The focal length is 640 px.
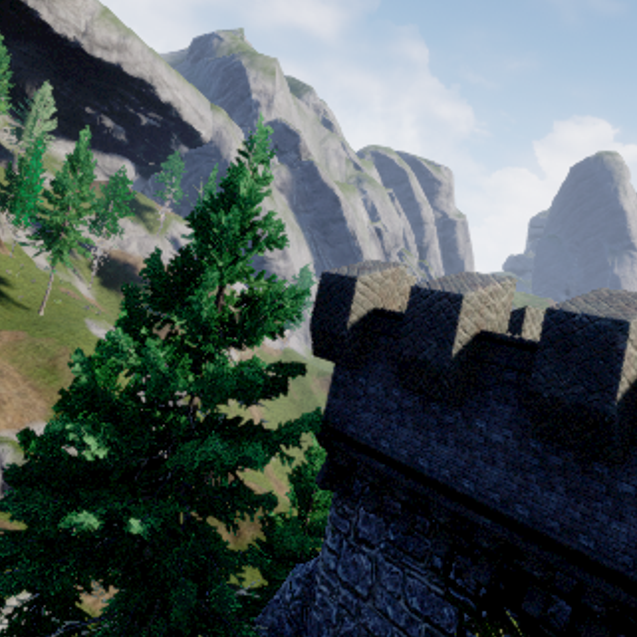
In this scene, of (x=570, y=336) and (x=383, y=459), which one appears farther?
(x=383, y=459)

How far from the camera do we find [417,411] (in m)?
11.2

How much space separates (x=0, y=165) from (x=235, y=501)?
77.0 meters

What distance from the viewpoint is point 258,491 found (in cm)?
5334

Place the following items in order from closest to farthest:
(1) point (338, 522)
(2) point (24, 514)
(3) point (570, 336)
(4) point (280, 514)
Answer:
1. (3) point (570, 336)
2. (2) point (24, 514)
3. (1) point (338, 522)
4. (4) point (280, 514)

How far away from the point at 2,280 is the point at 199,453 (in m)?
57.9

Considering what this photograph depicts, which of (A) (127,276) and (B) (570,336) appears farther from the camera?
(A) (127,276)

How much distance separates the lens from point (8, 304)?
5974cm

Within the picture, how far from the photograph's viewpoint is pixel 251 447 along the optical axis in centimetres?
1073

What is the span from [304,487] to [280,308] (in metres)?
15.6

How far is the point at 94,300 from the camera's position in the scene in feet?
247

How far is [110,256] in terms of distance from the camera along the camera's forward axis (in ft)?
274

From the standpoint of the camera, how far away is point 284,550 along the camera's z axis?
25.6 metres

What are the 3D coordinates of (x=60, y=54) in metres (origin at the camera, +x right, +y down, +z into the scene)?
(-30.15, -31.89, 80.31)

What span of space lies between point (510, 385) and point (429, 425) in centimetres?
190

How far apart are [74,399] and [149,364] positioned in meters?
2.49

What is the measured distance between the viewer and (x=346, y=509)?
1331 cm

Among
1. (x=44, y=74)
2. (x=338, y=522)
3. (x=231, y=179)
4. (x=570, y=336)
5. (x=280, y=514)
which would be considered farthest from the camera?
(x=44, y=74)

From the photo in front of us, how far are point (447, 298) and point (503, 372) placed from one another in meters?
1.51

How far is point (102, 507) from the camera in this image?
11.0 metres

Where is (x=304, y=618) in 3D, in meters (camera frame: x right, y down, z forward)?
(-0.16, 6.46, 14.47)

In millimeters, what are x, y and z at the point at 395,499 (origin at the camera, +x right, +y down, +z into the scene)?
(1539, 3373, 12099)

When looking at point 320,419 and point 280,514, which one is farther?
point 280,514
